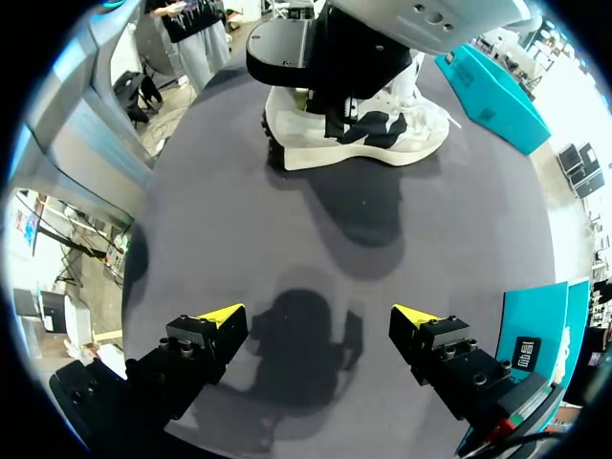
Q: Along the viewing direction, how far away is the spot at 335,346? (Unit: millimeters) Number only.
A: 208
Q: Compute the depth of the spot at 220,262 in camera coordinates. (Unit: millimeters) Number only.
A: 226
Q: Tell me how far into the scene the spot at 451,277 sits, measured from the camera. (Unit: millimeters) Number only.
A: 234
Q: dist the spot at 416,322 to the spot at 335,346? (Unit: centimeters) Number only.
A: 16.0
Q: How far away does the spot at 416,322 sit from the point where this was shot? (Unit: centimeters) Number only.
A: 7.8
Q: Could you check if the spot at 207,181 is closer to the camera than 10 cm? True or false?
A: false
